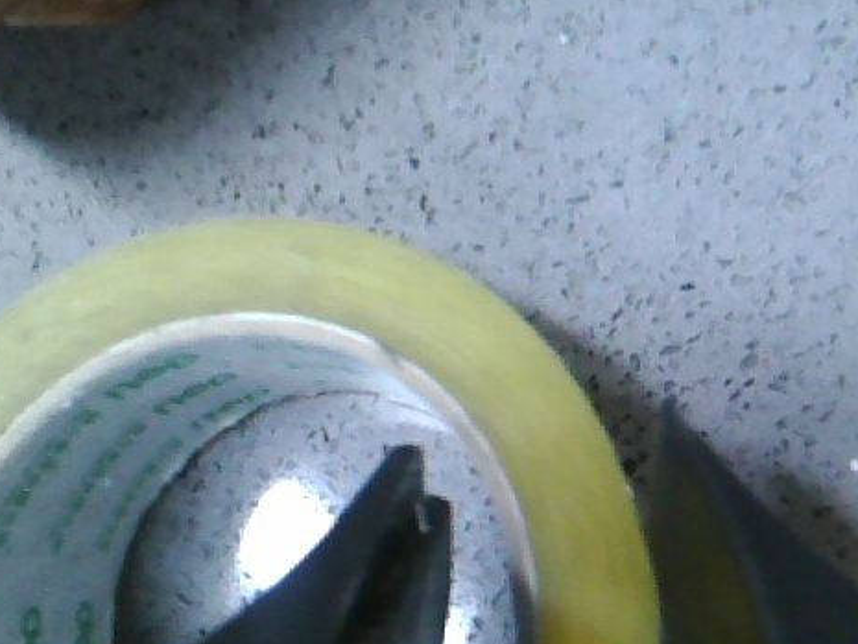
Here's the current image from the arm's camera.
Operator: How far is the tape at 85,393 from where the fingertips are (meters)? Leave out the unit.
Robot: 0.067
